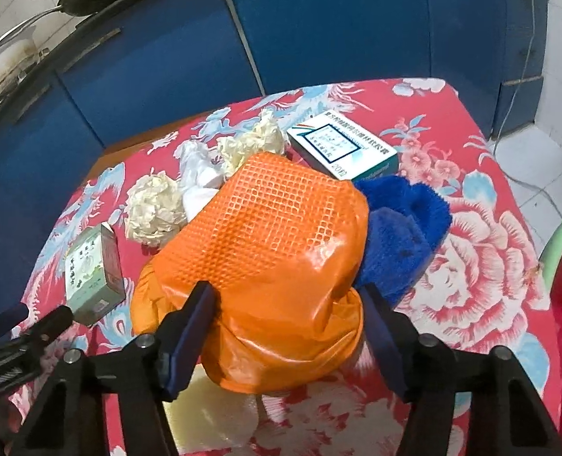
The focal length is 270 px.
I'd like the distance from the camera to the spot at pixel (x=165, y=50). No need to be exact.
16 inches.

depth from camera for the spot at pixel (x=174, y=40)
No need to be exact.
16 inches.

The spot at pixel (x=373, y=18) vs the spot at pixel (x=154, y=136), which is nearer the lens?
The spot at pixel (x=154, y=136).

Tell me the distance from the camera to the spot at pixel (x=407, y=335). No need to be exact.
3 inches.

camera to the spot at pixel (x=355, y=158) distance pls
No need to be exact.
7 inches.

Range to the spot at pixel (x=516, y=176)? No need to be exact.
29 inches.

